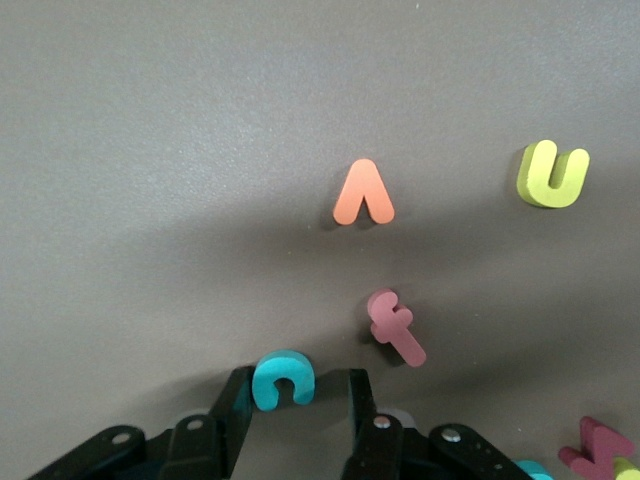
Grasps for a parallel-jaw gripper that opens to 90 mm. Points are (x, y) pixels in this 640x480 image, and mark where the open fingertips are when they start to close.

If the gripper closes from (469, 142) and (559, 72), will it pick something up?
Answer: No

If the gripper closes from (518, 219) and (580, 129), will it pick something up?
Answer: Yes

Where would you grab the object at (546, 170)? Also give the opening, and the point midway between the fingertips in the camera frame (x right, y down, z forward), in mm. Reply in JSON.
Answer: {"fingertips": [[495, 163], [598, 188]], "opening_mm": 45, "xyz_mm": [90, -27, 153]}

